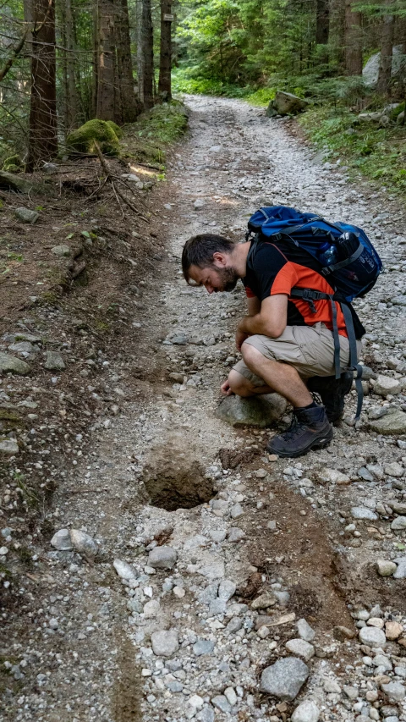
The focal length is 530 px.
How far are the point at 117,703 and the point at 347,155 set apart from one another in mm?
10983

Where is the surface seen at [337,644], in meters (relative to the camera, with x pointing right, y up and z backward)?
(0.64, -1.34, -2.49)

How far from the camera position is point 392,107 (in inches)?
454

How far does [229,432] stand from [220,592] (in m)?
1.42

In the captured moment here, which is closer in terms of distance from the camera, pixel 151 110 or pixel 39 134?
pixel 39 134

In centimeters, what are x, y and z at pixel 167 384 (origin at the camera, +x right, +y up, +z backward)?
(-32, -22, -478)

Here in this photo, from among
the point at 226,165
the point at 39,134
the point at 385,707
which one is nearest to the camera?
the point at 385,707

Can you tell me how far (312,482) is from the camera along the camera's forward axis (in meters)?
3.49

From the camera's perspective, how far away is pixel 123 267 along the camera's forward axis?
21.1 feet

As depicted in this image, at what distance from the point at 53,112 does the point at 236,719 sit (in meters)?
9.58

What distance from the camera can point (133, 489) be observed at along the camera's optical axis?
3.51 metres

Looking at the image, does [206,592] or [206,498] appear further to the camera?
[206,498]

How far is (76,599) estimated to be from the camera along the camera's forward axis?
2705 mm

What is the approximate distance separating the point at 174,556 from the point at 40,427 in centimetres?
129

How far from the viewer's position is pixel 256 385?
4.02 m

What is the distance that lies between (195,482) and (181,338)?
2171 millimetres

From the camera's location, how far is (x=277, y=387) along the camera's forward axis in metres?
3.66

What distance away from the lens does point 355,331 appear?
12.4 ft

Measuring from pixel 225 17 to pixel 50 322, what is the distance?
88.6 feet

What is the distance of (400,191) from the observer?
852 cm

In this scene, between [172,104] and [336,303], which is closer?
[336,303]

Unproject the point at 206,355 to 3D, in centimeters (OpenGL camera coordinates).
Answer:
(4, 5, -518)

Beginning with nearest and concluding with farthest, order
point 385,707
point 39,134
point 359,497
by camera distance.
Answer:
point 385,707 → point 359,497 → point 39,134
